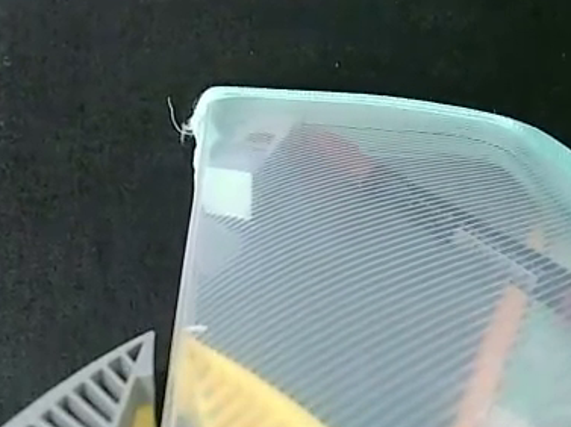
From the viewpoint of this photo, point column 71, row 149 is 10.1 inches away.
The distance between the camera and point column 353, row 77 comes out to 10.5 inches.
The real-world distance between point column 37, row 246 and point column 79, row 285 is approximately 0.9 inches.
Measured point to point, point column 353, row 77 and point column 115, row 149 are 3.7 inches apart.
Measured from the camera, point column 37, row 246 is 10.1 inches away.
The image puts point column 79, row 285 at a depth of 10.2 inches.
